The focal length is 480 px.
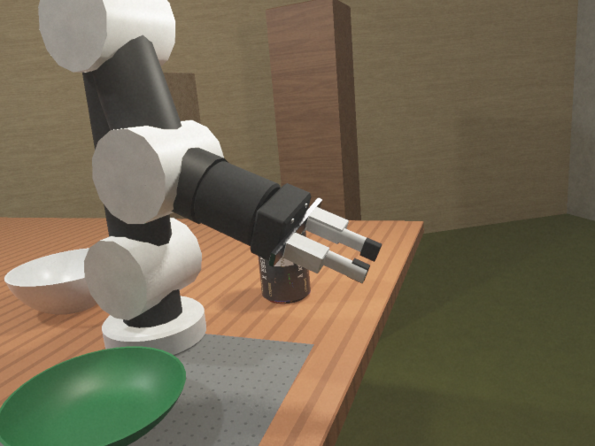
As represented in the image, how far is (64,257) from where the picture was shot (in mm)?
852

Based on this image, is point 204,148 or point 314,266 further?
point 204,148

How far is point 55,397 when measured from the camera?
496 millimetres

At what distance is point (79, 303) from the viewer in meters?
0.724

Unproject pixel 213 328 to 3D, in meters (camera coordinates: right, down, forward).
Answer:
(-0.118, 0.149, 0.665)

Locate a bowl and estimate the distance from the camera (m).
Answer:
(93, 399), 0.507 m

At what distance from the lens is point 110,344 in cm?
59.3

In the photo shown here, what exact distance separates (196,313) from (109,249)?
14.7 cm

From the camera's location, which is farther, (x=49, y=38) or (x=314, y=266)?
(x=49, y=38)

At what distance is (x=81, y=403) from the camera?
50.1cm

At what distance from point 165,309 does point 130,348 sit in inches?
2.92

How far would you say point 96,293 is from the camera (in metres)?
0.593

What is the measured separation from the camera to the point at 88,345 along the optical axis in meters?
0.640

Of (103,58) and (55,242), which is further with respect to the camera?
(55,242)

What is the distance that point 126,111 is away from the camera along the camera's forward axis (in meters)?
0.510

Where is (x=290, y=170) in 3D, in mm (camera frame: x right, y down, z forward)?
(-30, -229, 2087)

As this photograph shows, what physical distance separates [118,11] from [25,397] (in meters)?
0.414

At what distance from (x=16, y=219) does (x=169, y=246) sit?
1266 mm
